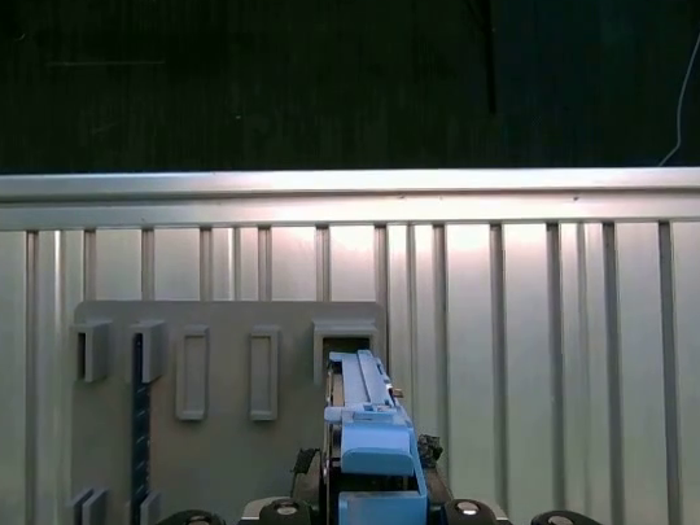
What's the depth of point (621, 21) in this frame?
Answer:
Depth: 120.8 cm.
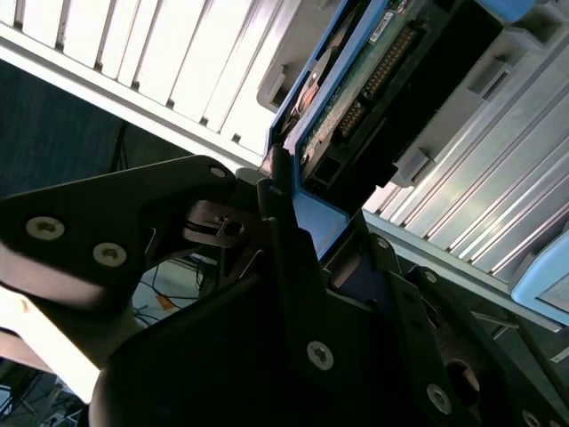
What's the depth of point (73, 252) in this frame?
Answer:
Depth: 6.8 cm.
